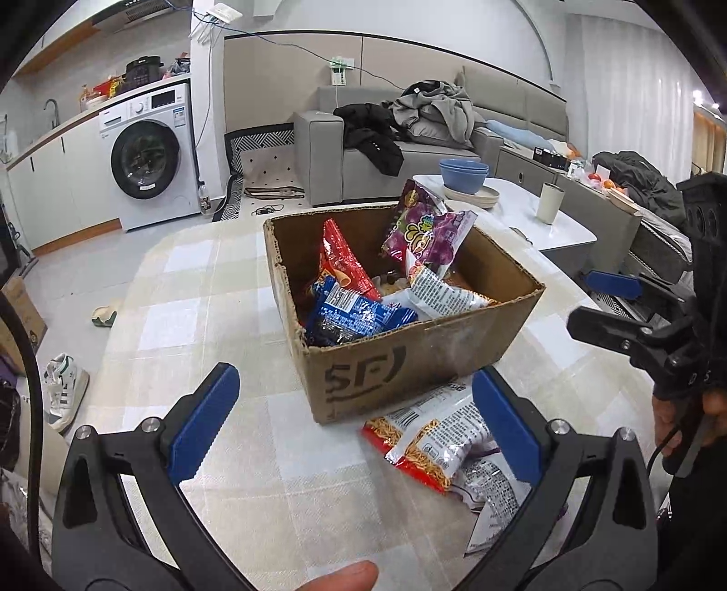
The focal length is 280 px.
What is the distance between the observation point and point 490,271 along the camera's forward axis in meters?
0.33

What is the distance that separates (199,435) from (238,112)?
9.948 ft

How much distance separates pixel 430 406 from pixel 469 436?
0.05m

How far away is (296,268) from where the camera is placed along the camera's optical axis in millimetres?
375

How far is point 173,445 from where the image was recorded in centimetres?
5.4

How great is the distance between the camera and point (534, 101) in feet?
9.56

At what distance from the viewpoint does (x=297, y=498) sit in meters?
0.20

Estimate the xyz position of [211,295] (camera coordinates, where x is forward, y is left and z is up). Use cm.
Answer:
(41.7, 23.9, -1.7)

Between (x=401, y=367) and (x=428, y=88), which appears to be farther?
(x=428, y=88)

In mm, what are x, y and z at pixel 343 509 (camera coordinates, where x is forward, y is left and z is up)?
(199, 13, -209)

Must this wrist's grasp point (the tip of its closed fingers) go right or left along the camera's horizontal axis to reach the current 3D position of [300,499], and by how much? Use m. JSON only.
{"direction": "left", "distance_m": 0.053}

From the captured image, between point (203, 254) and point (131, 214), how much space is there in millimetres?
1983

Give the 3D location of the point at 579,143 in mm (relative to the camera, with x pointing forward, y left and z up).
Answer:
(3093, -3676, 2349)

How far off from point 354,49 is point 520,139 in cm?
210.6

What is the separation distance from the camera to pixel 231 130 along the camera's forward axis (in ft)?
7.66

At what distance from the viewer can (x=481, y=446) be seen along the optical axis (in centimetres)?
19.6

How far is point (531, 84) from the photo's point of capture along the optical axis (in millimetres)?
2781

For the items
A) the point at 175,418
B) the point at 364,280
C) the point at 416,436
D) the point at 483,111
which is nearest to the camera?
the point at 175,418

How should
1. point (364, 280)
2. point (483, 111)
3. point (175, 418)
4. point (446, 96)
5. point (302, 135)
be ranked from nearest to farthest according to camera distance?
point (175, 418), point (364, 280), point (302, 135), point (446, 96), point (483, 111)

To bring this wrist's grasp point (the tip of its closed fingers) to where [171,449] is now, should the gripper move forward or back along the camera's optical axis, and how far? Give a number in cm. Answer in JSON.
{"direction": "back", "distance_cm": 7.8}

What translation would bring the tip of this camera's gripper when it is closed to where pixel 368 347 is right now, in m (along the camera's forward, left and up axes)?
(0.066, -0.008, -0.010)

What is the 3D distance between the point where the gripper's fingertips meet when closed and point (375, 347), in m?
0.07

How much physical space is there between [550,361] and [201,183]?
7.019ft

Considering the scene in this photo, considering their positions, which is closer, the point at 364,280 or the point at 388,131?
the point at 364,280

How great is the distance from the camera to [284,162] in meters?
2.61

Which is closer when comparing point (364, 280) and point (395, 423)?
point (395, 423)

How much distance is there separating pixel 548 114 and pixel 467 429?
5024 millimetres
